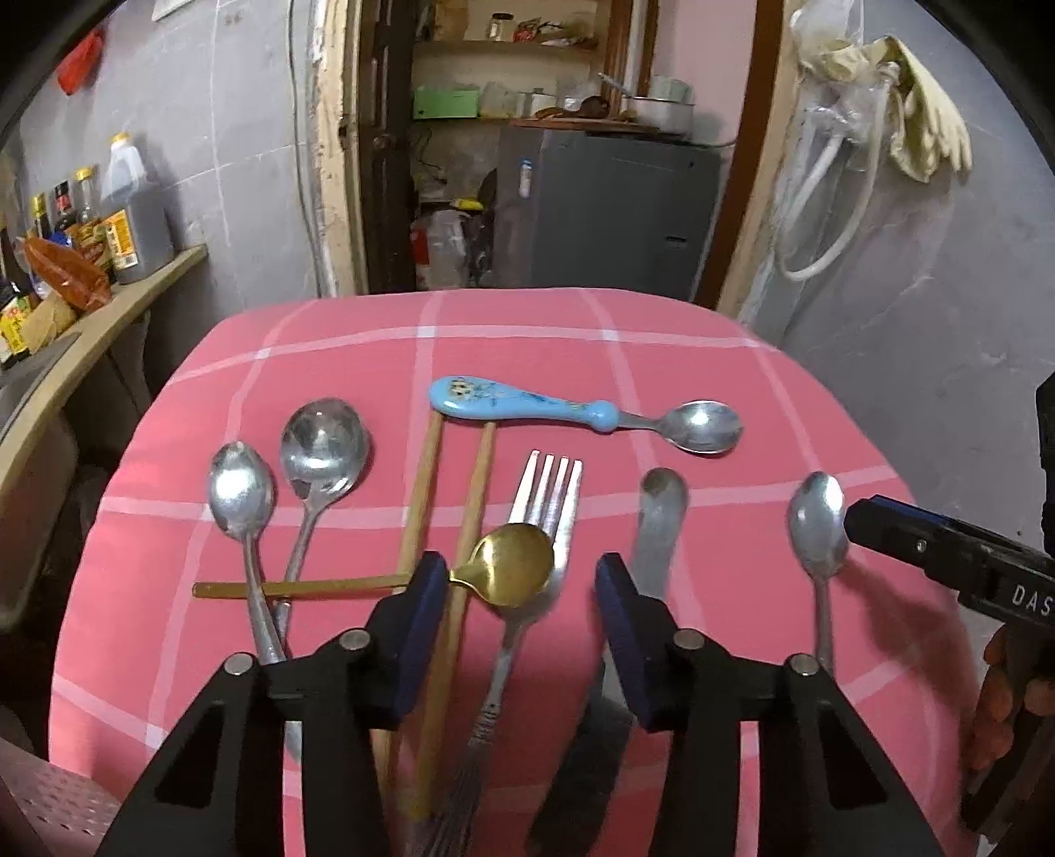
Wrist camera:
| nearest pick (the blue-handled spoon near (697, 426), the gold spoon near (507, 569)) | The gold spoon |
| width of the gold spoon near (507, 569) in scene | 1.1in |
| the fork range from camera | 6.1in |
